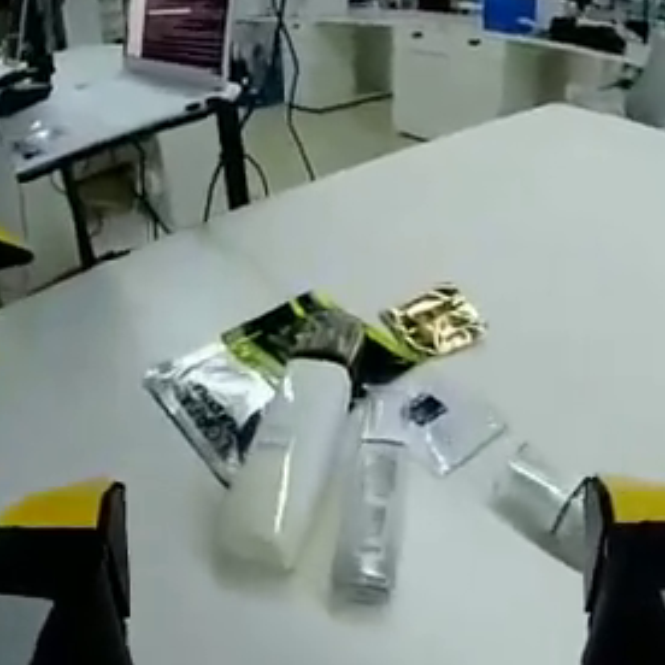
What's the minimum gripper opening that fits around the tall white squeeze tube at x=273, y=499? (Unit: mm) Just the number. 41
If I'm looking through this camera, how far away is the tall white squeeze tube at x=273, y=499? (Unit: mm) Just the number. 217
